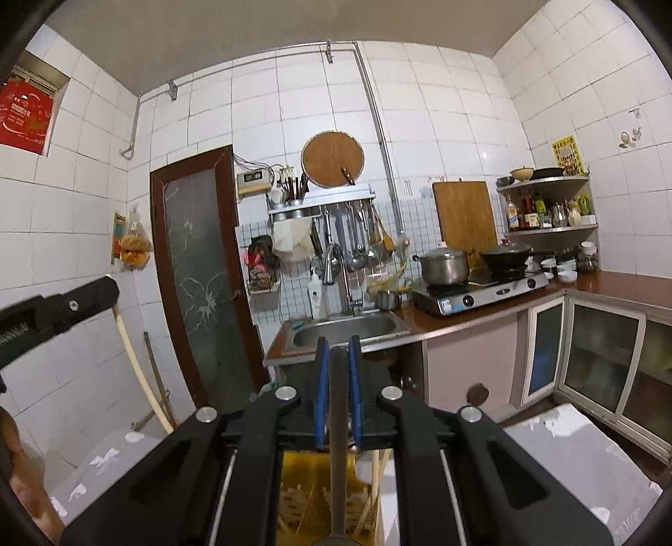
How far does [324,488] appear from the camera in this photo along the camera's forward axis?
21.0 cm

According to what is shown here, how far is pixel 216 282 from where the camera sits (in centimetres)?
146.5

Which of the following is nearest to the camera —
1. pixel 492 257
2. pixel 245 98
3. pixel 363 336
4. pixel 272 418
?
pixel 272 418

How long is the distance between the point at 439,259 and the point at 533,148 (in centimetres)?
152.9

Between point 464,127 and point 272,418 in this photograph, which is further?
point 464,127

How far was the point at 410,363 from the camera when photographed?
104.5cm

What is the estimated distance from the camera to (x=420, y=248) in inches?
58.80

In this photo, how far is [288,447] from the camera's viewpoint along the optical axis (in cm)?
6.4

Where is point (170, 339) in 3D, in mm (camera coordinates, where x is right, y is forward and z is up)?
(-1132, 1461, -430)

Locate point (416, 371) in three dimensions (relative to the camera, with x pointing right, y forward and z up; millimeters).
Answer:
(338, 1019, -411)

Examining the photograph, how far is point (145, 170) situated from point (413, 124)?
6.128 feet

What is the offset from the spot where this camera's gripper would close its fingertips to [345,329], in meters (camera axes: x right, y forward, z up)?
(0.036, 1.034, -0.210)

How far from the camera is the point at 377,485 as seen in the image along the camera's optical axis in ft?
0.618

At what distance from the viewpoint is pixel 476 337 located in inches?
39.67

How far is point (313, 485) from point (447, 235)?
4.990ft

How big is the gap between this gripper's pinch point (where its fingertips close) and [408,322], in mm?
1029

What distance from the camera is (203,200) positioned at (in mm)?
1416

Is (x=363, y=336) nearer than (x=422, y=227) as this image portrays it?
Yes

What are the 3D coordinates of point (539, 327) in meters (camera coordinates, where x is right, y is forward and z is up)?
(1.016, 0.985, -0.258)

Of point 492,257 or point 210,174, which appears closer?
point 492,257

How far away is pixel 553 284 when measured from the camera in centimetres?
109.4

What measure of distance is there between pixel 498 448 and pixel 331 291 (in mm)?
1418

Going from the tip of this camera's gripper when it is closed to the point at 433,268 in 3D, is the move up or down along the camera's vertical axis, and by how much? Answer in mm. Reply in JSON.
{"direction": "up", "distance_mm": 70}

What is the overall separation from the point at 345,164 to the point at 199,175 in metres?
0.929

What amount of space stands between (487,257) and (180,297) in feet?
6.084

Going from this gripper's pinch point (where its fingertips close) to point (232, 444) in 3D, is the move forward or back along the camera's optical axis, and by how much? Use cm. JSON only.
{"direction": "back", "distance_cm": 6.8}

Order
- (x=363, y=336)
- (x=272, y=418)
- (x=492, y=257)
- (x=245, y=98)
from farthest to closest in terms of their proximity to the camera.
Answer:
1. (x=245, y=98)
2. (x=492, y=257)
3. (x=363, y=336)
4. (x=272, y=418)
